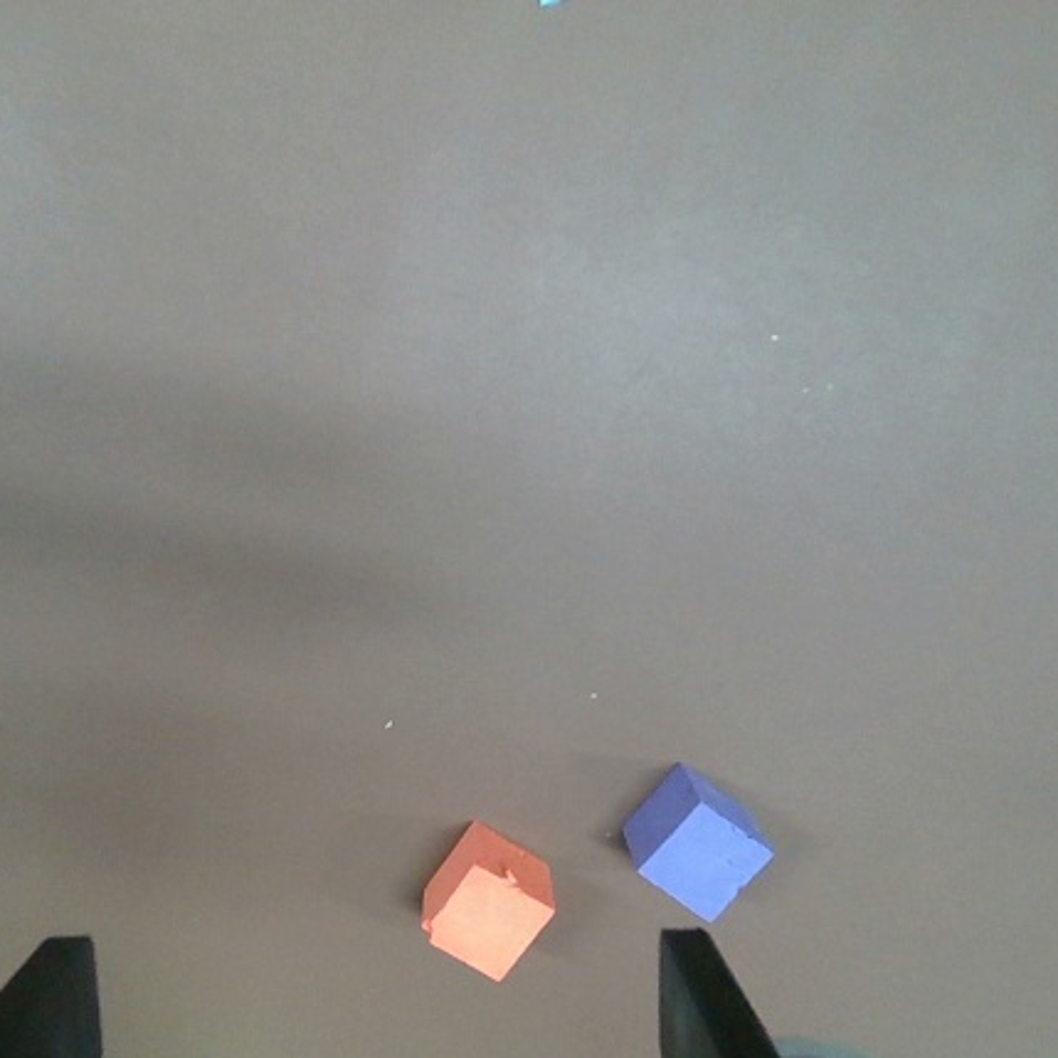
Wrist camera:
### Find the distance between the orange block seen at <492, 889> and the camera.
575 millimetres

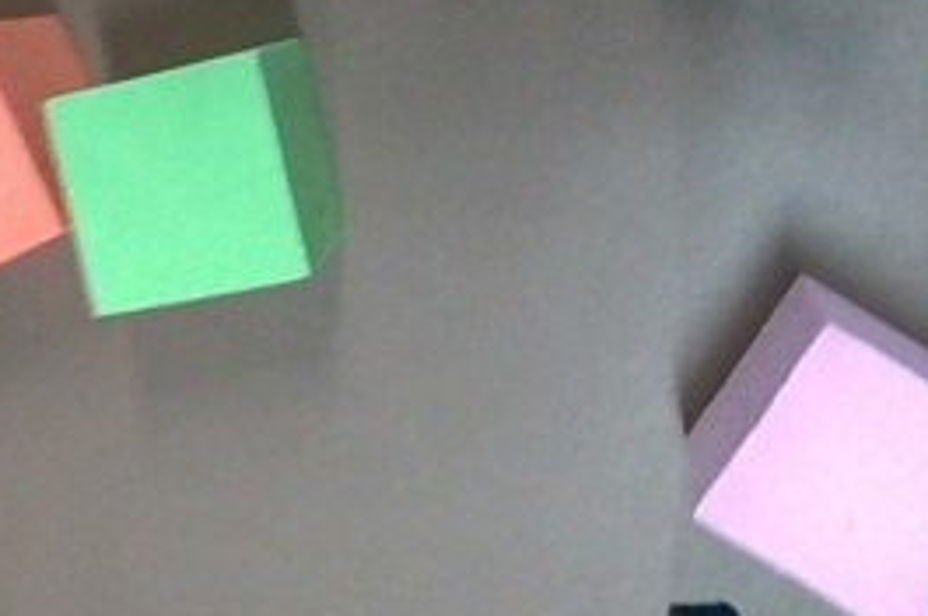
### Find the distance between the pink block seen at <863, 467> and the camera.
319 millimetres

